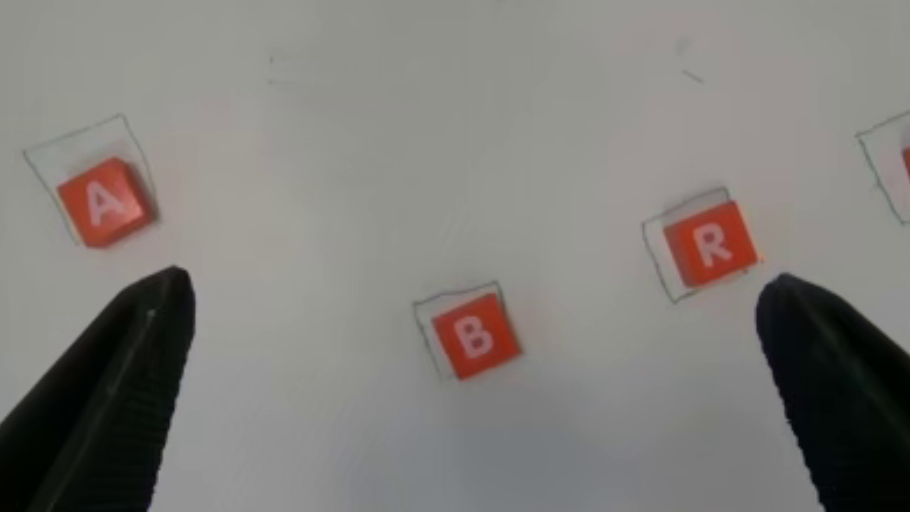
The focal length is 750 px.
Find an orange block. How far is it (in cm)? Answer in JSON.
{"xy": [103, 198], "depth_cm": 32.5}
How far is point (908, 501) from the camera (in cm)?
8.6
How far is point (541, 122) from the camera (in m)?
0.340
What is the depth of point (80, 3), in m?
0.338
